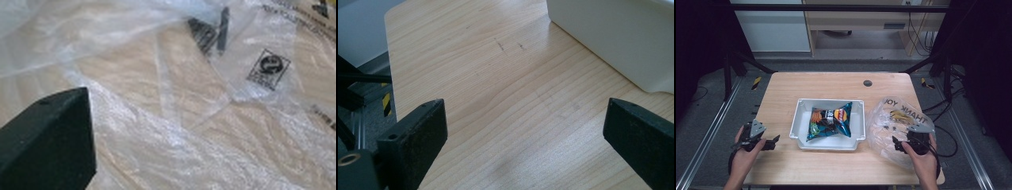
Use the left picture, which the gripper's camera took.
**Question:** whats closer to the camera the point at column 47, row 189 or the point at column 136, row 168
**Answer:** the point at column 47, row 189

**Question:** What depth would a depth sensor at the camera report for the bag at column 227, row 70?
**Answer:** ~18.0 cm

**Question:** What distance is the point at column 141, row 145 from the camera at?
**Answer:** ~16.6 cm

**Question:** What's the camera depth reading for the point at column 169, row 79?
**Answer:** ~18.0 cm

